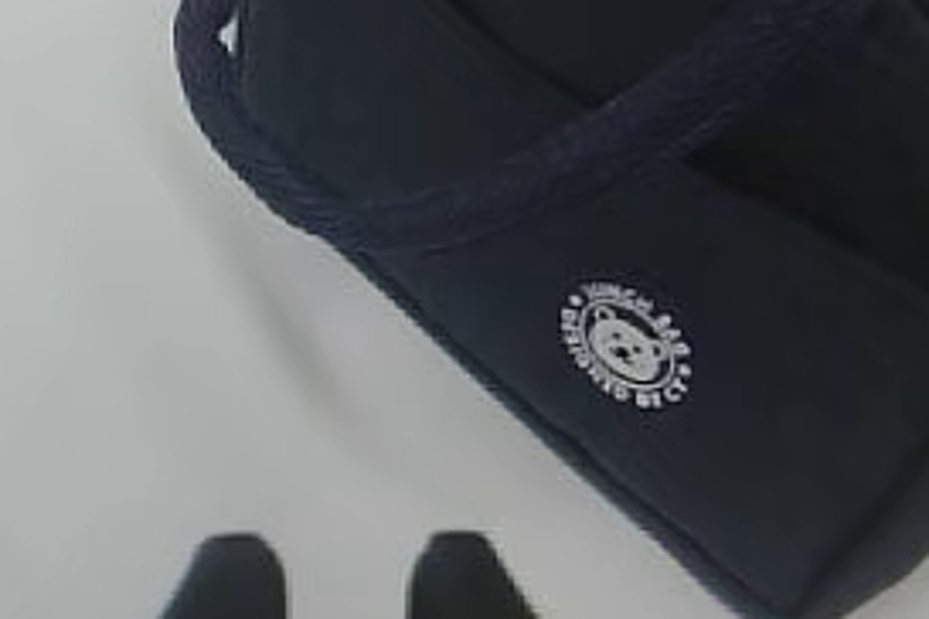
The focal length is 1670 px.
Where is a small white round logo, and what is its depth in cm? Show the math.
Position in the image: (627, 345)
Endpoints: (574, 293), (680, 399)
Apparent span = √((680 − 574)² + (399 − 293)²) = 150 px
Real span ≈ 3.4 cm
Distance = focal length × real span ÷ apparent span = 1670 × 3.4 ÷ 150 = 37.9 cm
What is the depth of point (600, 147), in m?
0.30
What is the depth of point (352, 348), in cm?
45.3
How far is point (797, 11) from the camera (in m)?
0.28
